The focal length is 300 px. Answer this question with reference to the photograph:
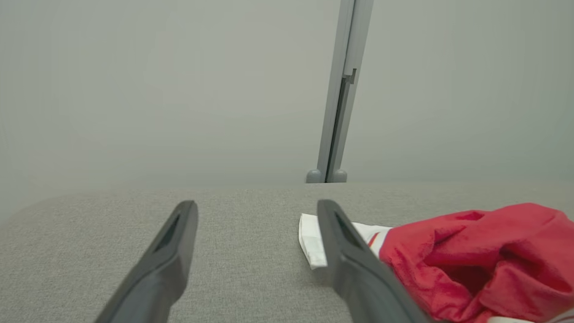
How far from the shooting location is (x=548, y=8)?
759 mm

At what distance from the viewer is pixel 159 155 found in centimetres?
75.3

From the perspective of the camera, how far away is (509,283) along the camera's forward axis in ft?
0.735

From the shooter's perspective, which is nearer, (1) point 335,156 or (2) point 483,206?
(2) point 483,206

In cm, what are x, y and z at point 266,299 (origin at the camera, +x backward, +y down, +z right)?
(-26.4, 12.6, -1.9)

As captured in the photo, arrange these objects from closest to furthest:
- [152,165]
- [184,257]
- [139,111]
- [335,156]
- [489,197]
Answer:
1. [184,257]
2. [489,197]
3. [139,111]
4. [152,165]
5. [335,156]

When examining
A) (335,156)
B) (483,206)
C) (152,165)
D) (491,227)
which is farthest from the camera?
(335,156)

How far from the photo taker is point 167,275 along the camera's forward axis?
72 millimetres

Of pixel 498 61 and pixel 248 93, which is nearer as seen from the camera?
pixel 248 93

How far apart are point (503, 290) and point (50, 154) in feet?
2.921

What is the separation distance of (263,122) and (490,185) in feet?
1.606

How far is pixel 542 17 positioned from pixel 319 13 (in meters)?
0.543

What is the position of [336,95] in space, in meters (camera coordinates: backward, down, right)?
(-0.774, -0.162, 0.120)

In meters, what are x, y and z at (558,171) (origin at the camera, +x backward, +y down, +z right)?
(-0.987, 0.032, 0.857)

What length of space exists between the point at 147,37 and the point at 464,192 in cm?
67.9

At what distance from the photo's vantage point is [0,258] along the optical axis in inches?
11.66

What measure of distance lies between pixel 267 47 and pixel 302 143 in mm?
252

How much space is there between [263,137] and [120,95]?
0.350 meters

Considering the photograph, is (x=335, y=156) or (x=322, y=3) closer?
(x=322, y=3)

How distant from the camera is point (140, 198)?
432mm

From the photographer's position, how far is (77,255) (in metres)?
0.303

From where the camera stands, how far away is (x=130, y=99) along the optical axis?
685 mm

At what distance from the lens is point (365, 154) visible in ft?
2.801
